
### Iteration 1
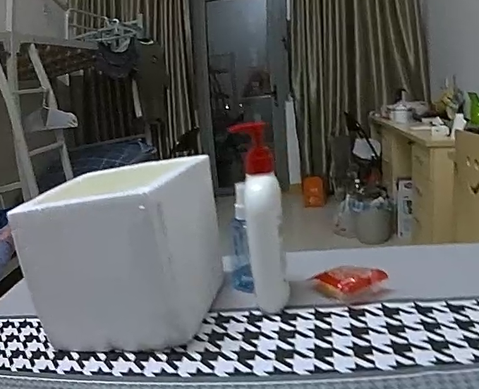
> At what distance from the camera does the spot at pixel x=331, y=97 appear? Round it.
3.7 metres

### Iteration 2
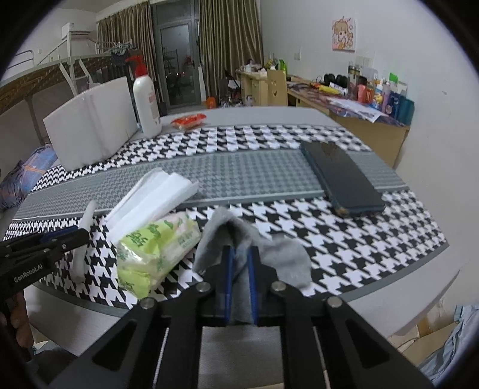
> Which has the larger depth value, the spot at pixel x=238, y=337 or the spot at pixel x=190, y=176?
The spot at pixel x=190, y=176
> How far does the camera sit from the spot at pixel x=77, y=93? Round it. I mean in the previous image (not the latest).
4.0 metres
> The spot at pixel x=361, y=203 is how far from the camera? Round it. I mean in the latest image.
0.2 metres
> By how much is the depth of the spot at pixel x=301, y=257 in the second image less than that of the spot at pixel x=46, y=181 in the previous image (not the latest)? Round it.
3.1 metres
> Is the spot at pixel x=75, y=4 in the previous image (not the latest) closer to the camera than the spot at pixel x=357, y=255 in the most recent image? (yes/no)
No
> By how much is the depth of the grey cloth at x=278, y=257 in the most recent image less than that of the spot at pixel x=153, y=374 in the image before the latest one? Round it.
0.2 metres
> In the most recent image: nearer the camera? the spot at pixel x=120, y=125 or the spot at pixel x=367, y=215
The spot at pixel x=367, y=215
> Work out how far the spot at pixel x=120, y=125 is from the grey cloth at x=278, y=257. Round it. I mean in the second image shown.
0.4 metres
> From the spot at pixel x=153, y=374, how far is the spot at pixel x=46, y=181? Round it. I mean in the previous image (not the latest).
3.3 metres
